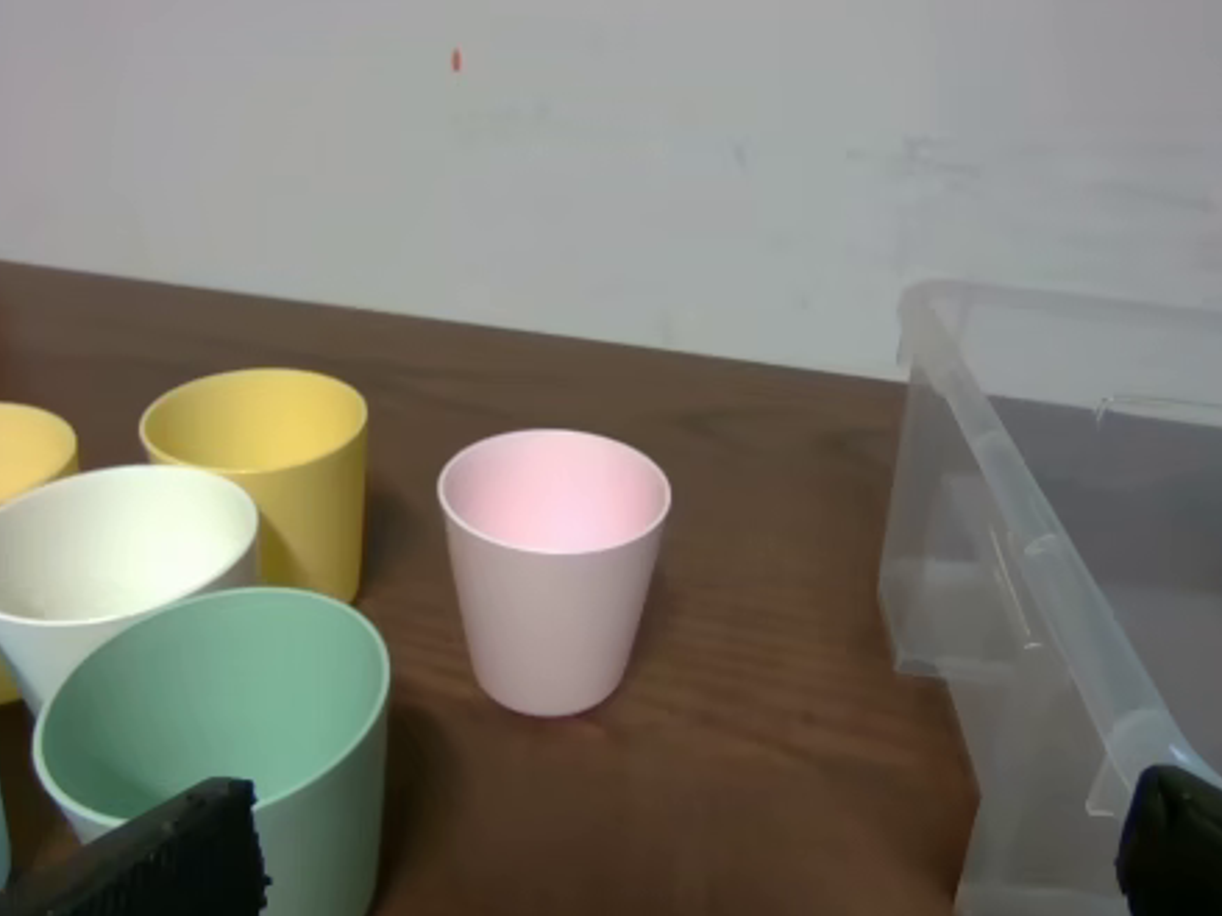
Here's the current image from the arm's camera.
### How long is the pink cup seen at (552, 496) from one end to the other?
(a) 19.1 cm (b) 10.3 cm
b

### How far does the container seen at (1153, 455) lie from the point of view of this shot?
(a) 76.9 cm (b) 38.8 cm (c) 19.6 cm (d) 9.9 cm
b

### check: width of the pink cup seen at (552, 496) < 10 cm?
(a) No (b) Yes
b

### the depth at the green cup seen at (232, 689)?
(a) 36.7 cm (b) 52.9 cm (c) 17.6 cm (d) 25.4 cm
d

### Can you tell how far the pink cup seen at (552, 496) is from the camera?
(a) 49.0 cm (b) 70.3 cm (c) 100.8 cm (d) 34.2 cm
d

